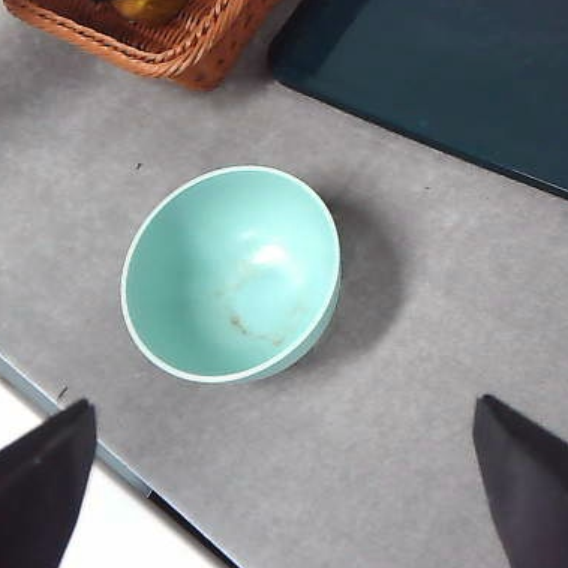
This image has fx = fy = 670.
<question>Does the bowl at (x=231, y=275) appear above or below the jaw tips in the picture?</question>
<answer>In the picture, the bowl at (x=231, y=275) is above the jaw tips.</answer>
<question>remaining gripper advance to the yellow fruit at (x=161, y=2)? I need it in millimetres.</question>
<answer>The yellow fruit at (x=161, y=2): 405 mm.</answer>
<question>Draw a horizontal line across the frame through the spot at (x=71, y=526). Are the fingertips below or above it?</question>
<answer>In the frame, the fingertips are above the spot at (x=71, y=526).</answer>
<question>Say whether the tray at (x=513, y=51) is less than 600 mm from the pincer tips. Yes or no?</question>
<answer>yes</answer>
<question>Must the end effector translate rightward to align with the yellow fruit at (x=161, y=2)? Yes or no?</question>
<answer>no</answer>
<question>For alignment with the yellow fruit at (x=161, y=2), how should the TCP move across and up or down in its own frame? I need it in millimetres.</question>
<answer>Move the gripper 87 mm to the left and 67 mm up.</answer>
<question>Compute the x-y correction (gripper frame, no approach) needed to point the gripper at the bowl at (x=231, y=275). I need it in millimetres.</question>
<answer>To center the bowl at (x=231, y=275) on the tool axis, the gripper moves 33 mm to the left and 86 mm down.</answer>
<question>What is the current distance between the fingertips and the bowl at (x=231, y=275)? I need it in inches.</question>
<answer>About 11.3 in.</answer>
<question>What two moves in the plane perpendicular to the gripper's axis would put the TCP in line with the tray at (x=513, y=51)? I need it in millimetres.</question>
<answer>Aligning the claw with the tray at (x=513, y=51) in the tool frame takes 137 mm to the right and 40 mm up.</answer>
